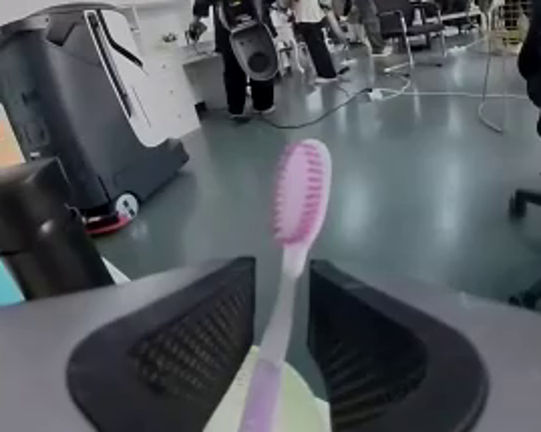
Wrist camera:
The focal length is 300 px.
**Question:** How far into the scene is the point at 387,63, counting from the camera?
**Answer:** 308 cm

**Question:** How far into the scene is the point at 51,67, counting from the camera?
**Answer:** 99 cm

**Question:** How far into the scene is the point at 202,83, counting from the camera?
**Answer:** 300 cm

